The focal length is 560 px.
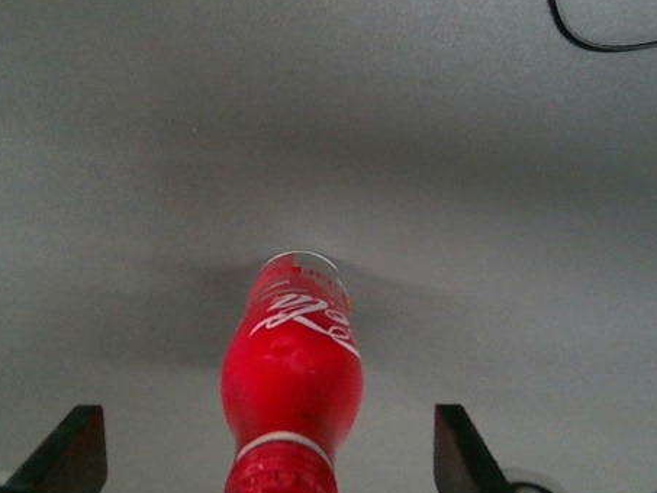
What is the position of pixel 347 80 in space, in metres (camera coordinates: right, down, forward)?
(0.010, -0.087, 0.289)

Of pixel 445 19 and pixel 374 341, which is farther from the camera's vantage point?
pixel 374 341

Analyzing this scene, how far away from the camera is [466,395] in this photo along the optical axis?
0.327m

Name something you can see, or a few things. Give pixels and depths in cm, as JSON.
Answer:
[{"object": "coke bottle", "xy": [292, 421], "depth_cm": 15.3}]

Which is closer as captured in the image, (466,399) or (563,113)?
(563,113)

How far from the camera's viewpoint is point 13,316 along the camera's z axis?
1.009ft

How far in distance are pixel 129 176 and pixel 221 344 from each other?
0.106 m

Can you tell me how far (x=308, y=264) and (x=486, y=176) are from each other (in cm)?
10.7

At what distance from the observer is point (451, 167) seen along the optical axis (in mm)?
301

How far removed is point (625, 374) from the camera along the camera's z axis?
32.8 cm

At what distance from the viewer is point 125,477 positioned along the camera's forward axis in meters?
0.330

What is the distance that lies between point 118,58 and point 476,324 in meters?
0.241

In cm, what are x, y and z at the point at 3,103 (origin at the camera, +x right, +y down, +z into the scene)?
(-17.3, -7.6, 28.4)

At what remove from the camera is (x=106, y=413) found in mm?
321

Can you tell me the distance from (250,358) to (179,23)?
0.622 ft

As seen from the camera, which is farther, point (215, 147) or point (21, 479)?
point (215, 147)

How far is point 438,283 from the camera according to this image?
313 mm

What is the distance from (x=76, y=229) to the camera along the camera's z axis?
29.9 centimetres
